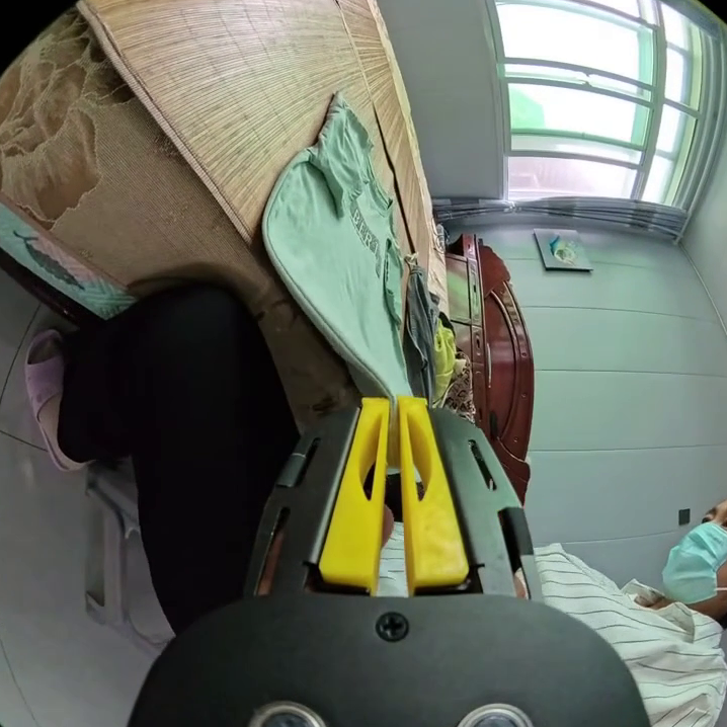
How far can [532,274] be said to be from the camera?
2012 mm

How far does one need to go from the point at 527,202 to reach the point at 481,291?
113.7cm

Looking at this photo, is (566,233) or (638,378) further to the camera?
(566,233)

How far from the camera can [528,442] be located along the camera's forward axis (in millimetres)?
1393

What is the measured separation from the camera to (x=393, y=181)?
2.689ft

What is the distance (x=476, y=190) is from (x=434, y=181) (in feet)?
1.227

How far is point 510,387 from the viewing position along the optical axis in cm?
157.3

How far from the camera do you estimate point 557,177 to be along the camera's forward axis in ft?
6.277

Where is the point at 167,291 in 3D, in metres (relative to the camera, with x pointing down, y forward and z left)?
(-0.077, 0.245, 0.193)

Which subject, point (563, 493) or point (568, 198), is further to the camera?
point (568, 198)

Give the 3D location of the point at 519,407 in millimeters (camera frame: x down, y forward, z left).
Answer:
(237, 1497, -913)

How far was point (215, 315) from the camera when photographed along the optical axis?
234 millimetres

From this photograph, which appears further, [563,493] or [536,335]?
[536,335]

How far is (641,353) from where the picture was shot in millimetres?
1410

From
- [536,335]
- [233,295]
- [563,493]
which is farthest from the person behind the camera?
[536,335]

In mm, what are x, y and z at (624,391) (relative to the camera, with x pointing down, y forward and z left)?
(115, 1358, -1679)

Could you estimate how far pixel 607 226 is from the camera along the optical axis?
192.3cm

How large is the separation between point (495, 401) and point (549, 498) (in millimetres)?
657

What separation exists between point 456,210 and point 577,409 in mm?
1919

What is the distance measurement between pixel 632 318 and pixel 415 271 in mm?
1895

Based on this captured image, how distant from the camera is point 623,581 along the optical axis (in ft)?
2.788

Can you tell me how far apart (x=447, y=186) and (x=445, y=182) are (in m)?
0.043

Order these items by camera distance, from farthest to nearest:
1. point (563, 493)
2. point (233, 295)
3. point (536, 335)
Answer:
1. point (536, 335)
2. point (563, 493)
3. point (233, 295)
